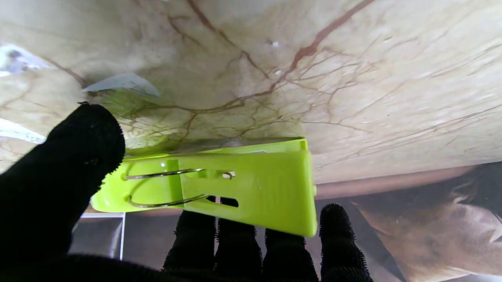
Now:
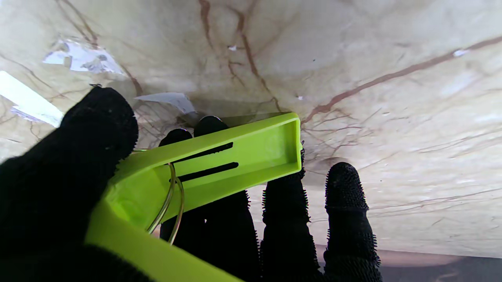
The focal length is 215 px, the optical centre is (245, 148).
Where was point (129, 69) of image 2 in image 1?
[54, 59]
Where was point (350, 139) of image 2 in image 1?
[347, 79]
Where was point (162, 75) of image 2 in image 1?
[97, 56]
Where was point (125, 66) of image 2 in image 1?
[48, 57]
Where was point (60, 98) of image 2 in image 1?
[4, 110]
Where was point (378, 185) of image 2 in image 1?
[385, 121]
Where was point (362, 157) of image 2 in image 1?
[365, 96]
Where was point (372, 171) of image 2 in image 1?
[377, 108]
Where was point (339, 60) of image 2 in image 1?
out of view
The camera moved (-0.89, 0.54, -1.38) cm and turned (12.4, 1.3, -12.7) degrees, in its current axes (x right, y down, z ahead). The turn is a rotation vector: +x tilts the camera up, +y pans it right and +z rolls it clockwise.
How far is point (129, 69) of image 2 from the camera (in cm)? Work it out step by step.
In image 1: (54, 59)
Lens distortion: small
Without the rotation = (54, 59) rotated by (-12.4, -1.3, 12.7) degrees = (79, 71)
Disparity in x = 79 − 129 = -50 px
Pixels from centre = 79 − 245 = -166 px
Depth = (focal length × move right − pixels from centre × move ahead) ÷ disparity = (215 × (-0.89) − (-166) × (-1.38)) ÷ (-50) = (-191.35 − 229.08) ÷ (-50) = -420.43 ÷ (-50) = 8.4 cm
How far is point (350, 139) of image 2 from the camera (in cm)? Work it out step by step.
In image 1: (347, 79)
Lens distortion: small
Without the rotation = (347, 79) rotated by (-12.4, -1.3, 12.7) degrees = (345, 150)
Disparity in y = 150 − 139 = 11 px
Pixels from centre = 150 − 148 = 2 px
Depth = (focal length × move down − pixels from centre × move ahead) ÷ disparity = (215 × 0.54 − 2 × (-1.38)) ÷ 11 = (116.1 − (-2.76)) ÷ 11 = 118.86 ÷ 11 = 10.8 cm
